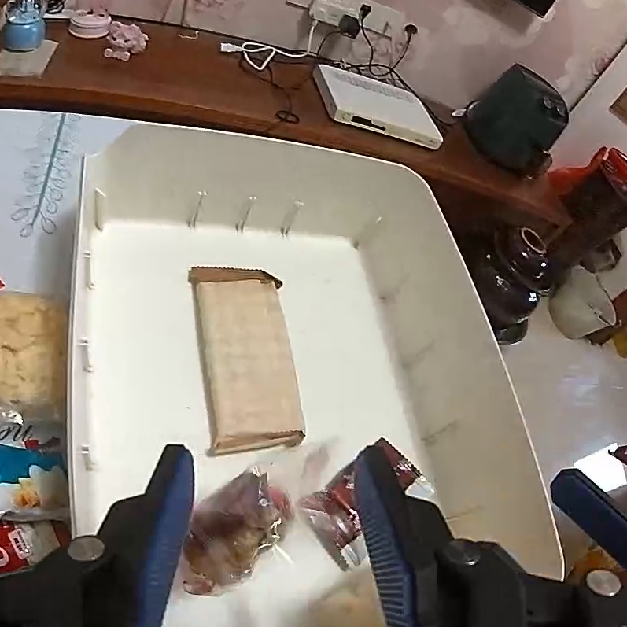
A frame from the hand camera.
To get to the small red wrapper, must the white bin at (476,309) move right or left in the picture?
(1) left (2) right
1
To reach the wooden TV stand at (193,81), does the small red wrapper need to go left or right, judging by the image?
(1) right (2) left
2
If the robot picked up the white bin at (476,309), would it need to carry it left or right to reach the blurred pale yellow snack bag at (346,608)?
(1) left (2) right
1
